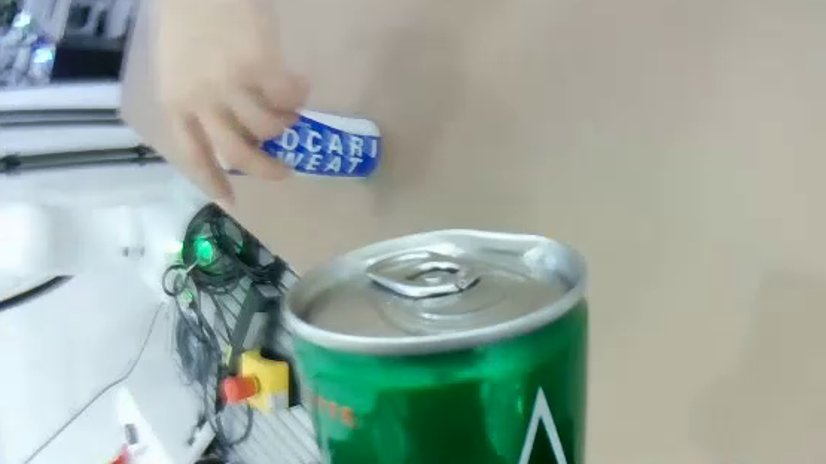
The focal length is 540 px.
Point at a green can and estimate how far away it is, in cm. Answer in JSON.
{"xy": [441, 339], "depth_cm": 8.2}
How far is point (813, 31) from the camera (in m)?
0.23
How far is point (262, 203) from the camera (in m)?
0.53
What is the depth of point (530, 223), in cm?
35.8
